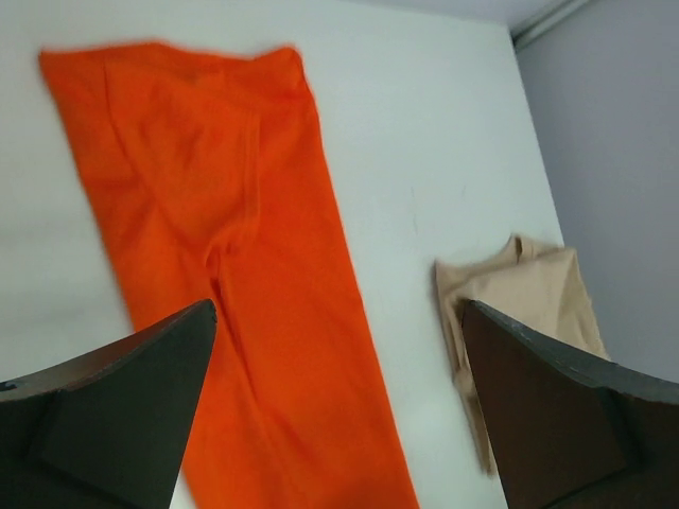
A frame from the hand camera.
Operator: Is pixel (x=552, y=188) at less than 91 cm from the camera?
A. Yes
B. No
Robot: A. Yes
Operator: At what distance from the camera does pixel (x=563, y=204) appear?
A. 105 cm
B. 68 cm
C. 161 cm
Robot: B. 68 cm
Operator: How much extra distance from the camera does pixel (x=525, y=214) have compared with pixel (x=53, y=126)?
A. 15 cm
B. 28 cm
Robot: B. 28 cm
